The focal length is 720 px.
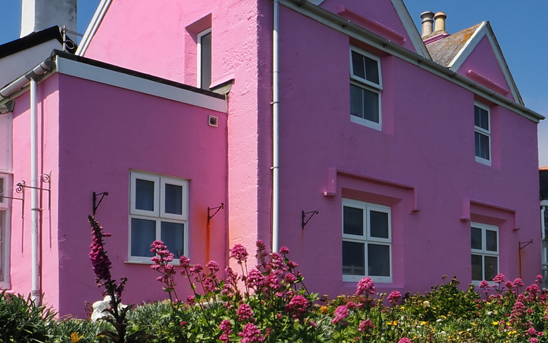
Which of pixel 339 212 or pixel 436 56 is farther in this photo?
pixel 436 56

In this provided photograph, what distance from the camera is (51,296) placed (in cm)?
886

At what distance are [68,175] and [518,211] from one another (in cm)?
1073

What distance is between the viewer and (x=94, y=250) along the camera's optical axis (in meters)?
4.64

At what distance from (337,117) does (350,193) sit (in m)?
1.25

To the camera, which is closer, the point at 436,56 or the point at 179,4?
the point at 179,4

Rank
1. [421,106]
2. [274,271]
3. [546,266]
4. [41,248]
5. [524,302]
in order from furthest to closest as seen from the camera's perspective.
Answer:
[546,266] → [421,106] → [41,248] → [524,302] → [274,271]

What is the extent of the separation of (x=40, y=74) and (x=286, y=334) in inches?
253

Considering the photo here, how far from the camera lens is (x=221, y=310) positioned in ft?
15.1

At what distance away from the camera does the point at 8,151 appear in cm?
1029

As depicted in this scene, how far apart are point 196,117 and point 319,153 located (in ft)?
6.49

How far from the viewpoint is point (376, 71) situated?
12.6 metres

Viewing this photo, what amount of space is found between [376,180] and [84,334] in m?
7.43

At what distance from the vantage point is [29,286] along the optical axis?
9.32 metres

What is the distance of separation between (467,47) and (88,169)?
9551 mm

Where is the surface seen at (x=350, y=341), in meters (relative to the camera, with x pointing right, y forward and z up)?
(0.51, 4.71, -1.12)

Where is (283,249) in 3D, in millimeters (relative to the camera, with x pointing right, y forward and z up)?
(67, 4683, -509)

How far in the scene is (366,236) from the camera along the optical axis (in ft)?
39.4

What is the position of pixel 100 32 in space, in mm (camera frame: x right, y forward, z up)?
(-3387, 14307, 2728)

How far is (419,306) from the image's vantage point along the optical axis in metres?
9.31

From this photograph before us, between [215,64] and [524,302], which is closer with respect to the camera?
[524,302]

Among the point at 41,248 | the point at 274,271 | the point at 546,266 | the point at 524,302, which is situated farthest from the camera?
the point at 546,266

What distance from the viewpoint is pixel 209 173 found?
10.5 meters
